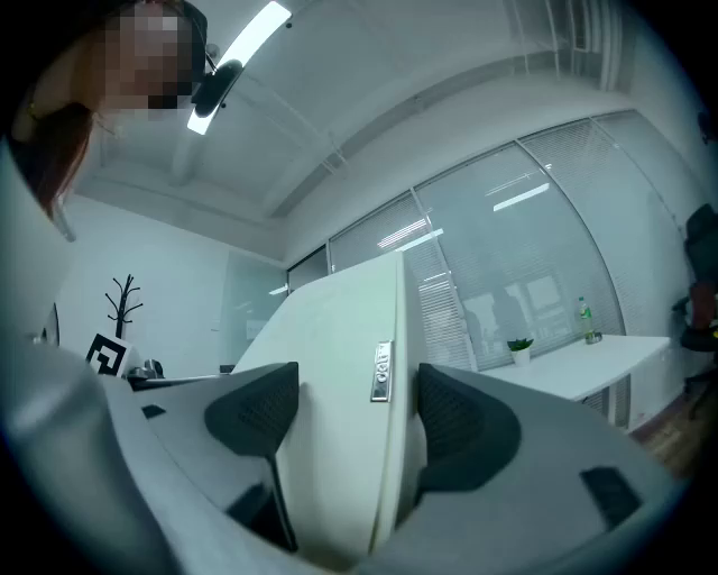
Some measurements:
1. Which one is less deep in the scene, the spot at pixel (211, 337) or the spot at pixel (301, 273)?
The spot at pixel (211, 337)
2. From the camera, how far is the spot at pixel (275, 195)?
2.03 m
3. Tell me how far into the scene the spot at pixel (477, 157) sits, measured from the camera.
0.95 m
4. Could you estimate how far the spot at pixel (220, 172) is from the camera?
1.61 m
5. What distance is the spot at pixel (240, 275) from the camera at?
1.61 m
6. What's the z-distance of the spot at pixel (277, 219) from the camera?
2.48 m
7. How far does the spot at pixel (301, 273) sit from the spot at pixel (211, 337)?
1.20 m
